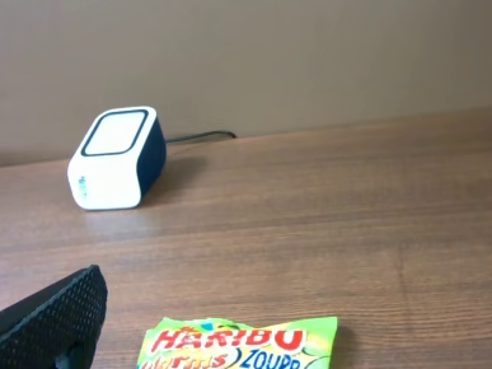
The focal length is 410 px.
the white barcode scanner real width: 0.110 metres
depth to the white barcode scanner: 0.482 metres
